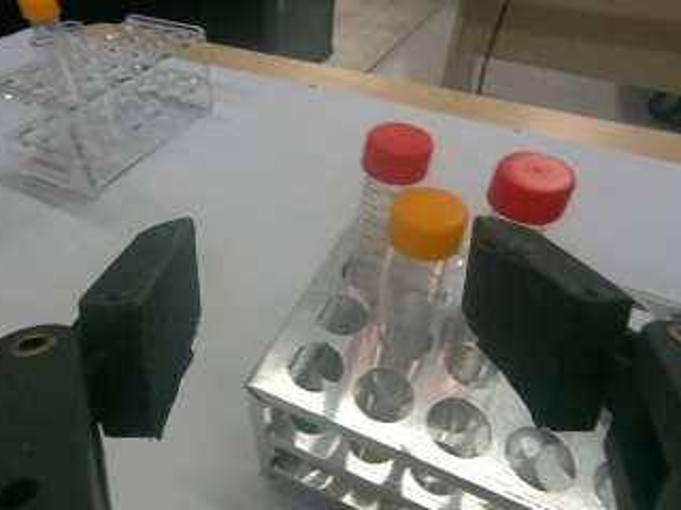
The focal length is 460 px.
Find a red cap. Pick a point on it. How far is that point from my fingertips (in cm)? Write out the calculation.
Where the fingertips would meet: at (336, 281), depth ≈ 11.2 cm
Red cap: at (533, 183), depth ≈ 12.3 cm
Ahead = object depth − fingertip depth = 12.3 − 11.2 = 1.1 cm
Right of the fingertips ≈ 5.3 cm
Down from the fingertips ≈ -2.5 cm
Distance = √(ahead² + right² + down²) = √(1.1² + 5.3² + (-2.5)²) = 6.0 cm
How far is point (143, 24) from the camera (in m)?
0.40
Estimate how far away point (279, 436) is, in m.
0.17
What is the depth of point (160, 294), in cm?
7.9
